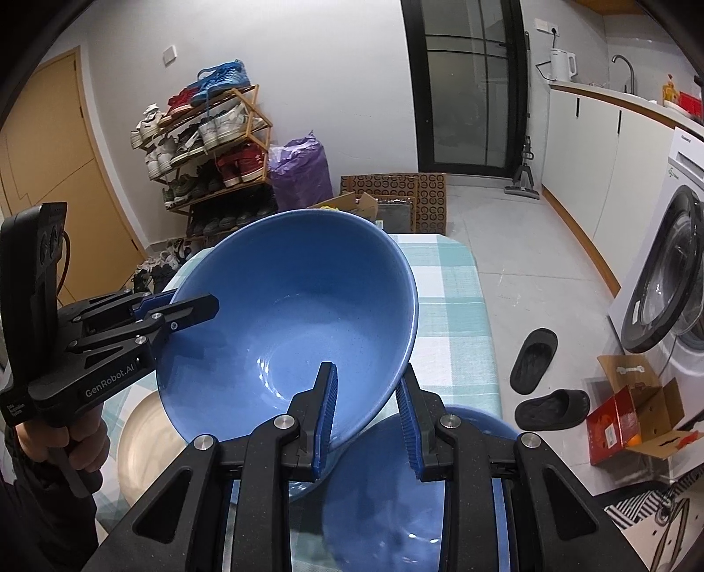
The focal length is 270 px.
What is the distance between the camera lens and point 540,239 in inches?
52.87

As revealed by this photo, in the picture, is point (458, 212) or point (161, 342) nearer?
point (161, 342)

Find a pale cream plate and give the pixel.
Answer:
(141, 445)

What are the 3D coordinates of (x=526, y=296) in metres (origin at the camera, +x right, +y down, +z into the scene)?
(0.715, -0.031, 1.054)

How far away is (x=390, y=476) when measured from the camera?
228 mm

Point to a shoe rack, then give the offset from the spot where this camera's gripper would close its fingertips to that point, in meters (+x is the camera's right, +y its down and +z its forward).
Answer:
[207,145], offset (-0.704, -0.739, 0.770)

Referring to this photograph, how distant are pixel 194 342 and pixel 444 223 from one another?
4.381 feet

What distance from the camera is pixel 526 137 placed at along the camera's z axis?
1467 mm

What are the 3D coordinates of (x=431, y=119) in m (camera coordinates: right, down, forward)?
(0.482, -1.338, 1.597)

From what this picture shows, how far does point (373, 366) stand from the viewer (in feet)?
0.518

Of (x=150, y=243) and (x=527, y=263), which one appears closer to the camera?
(x=527, y=263)

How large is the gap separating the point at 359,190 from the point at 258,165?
51.5 centimetres

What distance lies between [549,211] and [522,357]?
1387 mm

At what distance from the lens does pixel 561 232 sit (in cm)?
138.1

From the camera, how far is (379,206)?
1.226 meters

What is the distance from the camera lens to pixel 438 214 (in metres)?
1.296

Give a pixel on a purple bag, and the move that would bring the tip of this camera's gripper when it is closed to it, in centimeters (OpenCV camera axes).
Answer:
(299, 172), offset (-27.1, -57.6, 86.6)

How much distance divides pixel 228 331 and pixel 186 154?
1.251 m

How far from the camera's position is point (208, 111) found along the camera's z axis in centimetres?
80.4

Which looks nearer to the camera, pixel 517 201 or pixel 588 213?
pixel 588 213
